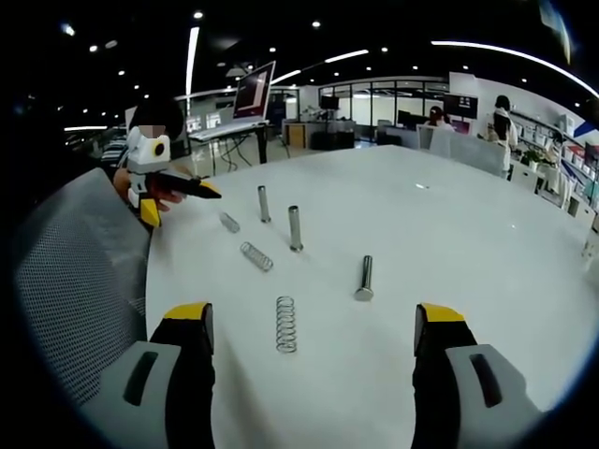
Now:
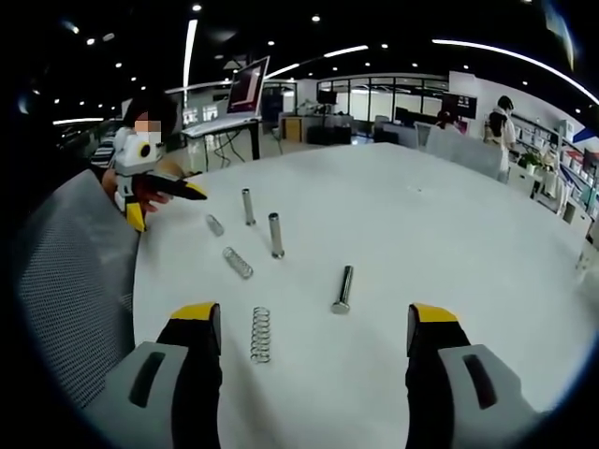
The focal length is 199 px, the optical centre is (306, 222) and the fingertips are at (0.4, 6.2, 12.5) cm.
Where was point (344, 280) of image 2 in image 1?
[364, 269]
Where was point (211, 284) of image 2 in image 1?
[229, 279]
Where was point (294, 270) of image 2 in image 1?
[313, 263]
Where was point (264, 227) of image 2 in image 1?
[280, 224]
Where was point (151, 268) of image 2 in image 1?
[164, 265]
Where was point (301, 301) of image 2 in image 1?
[323, 291]
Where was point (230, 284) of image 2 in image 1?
[249, 277]
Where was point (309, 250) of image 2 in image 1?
[326, 243]
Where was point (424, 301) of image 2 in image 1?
[432, 301]
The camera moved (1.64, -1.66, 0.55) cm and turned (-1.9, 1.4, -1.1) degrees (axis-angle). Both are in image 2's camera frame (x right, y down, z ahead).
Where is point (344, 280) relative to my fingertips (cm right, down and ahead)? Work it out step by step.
Match in image 1: (364, 269)
Lens distortion: small
Without the rotation = (364, 269) rotated by (1.9, -1.4, 1.1) degrees = (358, 263)
Parallax in y = 263 − 280 = -17 px
Pixels from centre = 263 − 222 = 41 px
Depth = (focal length × move down − pixels from centre × move ahead) ÷ parallax = (199 × (-1.66) − 41 × 0.55) ÷ (-17) = (-330.34 − 22.55) ÷ (-17) = -352.89 ÷ (-17) = 20.8 cm
Right of the camera ≈ 4.1 cm
Down from the camera ≈ 6.4 cm
Offset = (right, down, depth) − fingertips = (4.1, 6.4, 20.8) − (0.4, 6.2, 12.5) = (3.7, 0.2, 8.3) cm
Between the fingers? no
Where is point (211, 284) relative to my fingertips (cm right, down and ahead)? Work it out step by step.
Match in image 1: (229, 279)
Lens distortion: too large to triangulate
Depth ≈ 20.4 cm
Right of the camera ≈ -11.0 cm
Down from the camera ≈ 7.3 cm
Offset = (right, down, depth) − fingertips = (-11.0, 7.3, 20.4) − (0.4, 6.2, 12.5) = (-11.4, 1.1, 7.9) cm
Between the fingers? no
